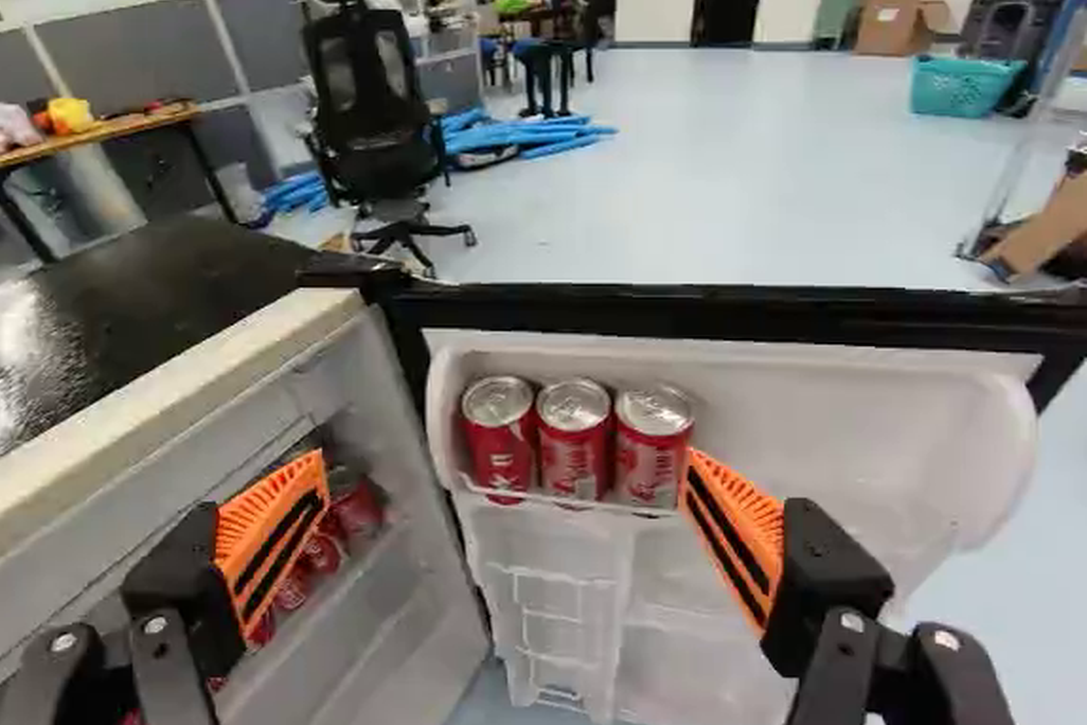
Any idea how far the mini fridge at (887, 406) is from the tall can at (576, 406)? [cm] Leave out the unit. 19.8
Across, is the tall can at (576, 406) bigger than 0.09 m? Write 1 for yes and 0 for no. 0
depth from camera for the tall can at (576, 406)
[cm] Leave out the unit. 33.4
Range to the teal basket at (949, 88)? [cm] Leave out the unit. 280.0
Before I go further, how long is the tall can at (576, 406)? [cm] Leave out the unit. 9.3
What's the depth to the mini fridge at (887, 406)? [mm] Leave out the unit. 288
